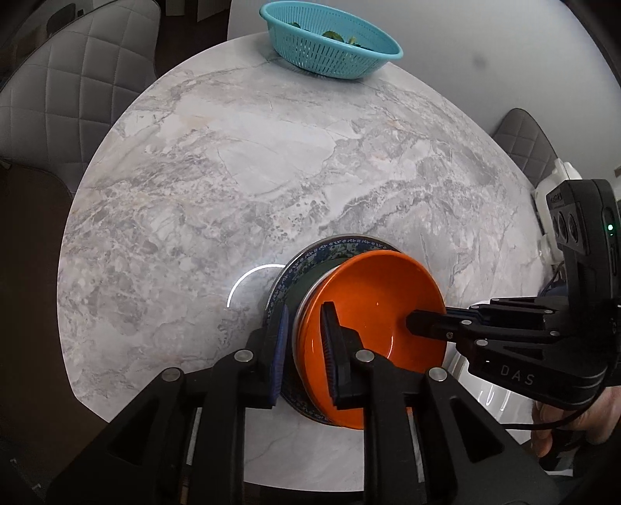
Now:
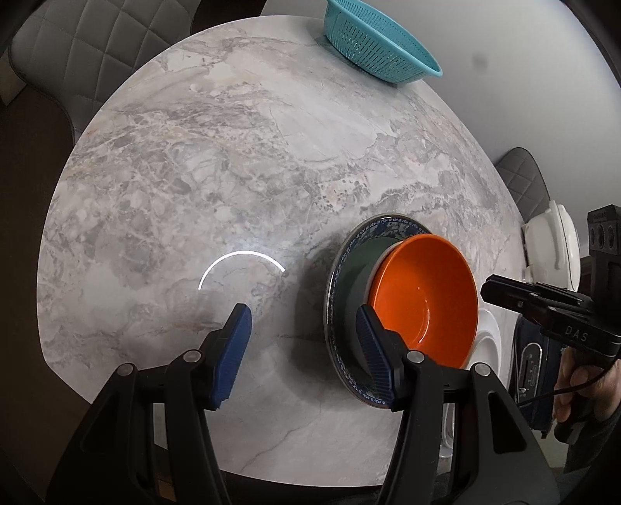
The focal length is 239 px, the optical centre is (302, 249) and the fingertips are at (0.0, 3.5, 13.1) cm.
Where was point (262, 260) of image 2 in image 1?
[223, 299]
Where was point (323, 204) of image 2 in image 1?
[277, 234]
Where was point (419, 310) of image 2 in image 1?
[382, 325]
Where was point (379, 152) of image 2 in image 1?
[339, 162]
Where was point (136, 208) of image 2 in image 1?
[119, 271]
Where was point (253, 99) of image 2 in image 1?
[201, 146]
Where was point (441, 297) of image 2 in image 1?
[402, 310]
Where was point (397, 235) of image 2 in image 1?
[348, 254]
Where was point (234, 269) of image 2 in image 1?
[201, 310]
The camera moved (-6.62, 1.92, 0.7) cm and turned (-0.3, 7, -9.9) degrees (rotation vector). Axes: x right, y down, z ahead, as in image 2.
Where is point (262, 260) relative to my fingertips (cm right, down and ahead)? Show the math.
Match in image 1: (223, 299)
Lens distortion: small
Corrected for the turn = (223, 299) rotated by (0.3, -7, 9.9) degrees = (181, 283)
Disparity in x = 181 - 262 = -81 px
Pixels from centre = 181 - 302 = -121 px
Depth = (focal length * move right - pixels from centre * move ahead) / disparity = (239 * (-6.62) - (-121) * 0.7) / (-81) = (-1582.18 - (-84.7)) / (-81) = -1497.48 / (-81) = 18.5 cm
Right of the camera = (x - centre x) * depth / focal length = (262 - 302) * 18.5 / 239 = -3.1 cm
Down from the camera = (y - centre y) * depth / focal length = (260 - 249) * 18.5 / 239 = 0.9 cm
From the fingertips = (right, down, depth) - fingertips = (-3.1, 0.9, 18.5) - (0.0, 3.5, 13.1) = (-3.1, -2.6, 5.4) cm
Would the fingertips close on that exact spot? no
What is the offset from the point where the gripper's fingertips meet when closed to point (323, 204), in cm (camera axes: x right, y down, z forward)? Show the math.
Match in image 1: (277, 234)
Lens distortion: small
Corrected for the turn = (277, 234) rotated by (0.3, -7, 9.9) degrees = (250, 226)
Disparity in x = 250 - 323 = -73 px
Pixels from centre = 250 - 302 = -52 px
Depth = (focal length * move right - pixels from centre * move ahead) / disparity = (239 * (-6.62) - (-52) * 0.7) / (-73) = (-1582.18 - (-36.4)) / (-73) = -1545.78 / (-73) = 21.2 cm
Right of the camera = (x - centre x) * depth / focal length = (323 - 302) * 21.2 / 239 = 1.9 cm
Down from the camera = (y - centre y) * depth / focal length = (204 - 249) * 21.2 / 239 = -4.0 cm
From the fingertips = (right, down, depth) - fingertips = (1.9, -4.0, 21.2) - (0.0, 3.5, 13.1) = (1.9, -7.5, 8.1) cm
Would the fingertips close on that exact spot? no
